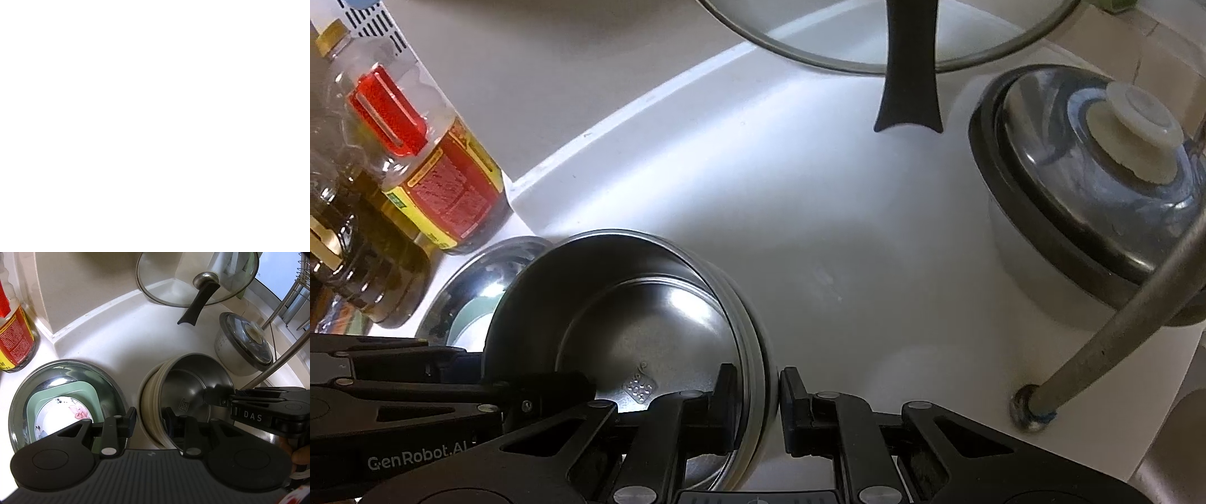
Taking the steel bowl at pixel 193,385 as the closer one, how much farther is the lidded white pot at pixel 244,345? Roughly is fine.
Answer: The lidded white pot at pixel 244,345 is farther by 0.08 m.
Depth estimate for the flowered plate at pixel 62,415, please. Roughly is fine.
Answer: 0.19 m or so.
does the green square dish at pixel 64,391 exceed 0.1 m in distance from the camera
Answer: Yes
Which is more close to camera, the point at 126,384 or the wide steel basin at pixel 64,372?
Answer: The wide steel basin at pixel 64,372 is closer.
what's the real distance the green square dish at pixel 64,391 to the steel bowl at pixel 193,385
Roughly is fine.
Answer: Estimated: 0.21 m.
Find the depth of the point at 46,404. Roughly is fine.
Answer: About 0.19 m.
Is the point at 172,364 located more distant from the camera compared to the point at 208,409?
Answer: No
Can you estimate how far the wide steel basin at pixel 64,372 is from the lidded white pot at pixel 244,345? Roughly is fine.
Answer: It's about 0.36 m.
